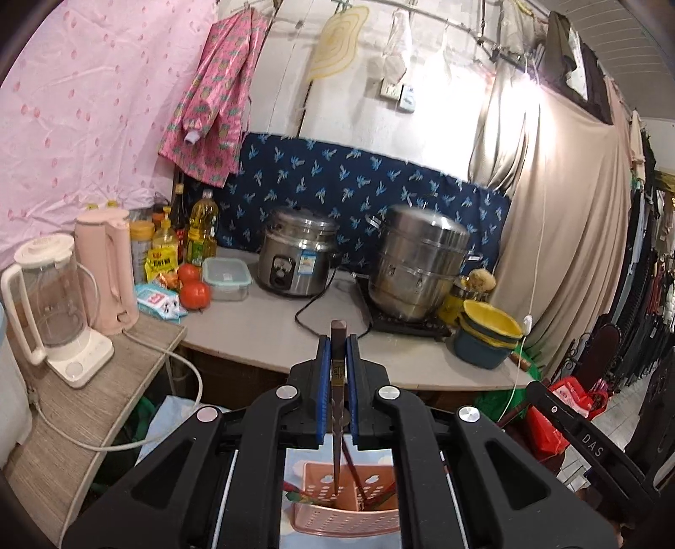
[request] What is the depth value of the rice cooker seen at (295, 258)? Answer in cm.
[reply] The depth is 75.9 centimetres.
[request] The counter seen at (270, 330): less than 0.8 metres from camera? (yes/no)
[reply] Yes.
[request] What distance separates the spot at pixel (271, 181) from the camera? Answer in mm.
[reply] It's 957 millimetres away.
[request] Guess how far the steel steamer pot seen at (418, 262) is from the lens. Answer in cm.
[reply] 69.5 centimetres or so.
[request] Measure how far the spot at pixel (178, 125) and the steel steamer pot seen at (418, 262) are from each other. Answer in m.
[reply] Just about 0.876 metres.
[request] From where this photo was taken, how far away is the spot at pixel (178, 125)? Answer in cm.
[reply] I'd say 62.9 centimetres.
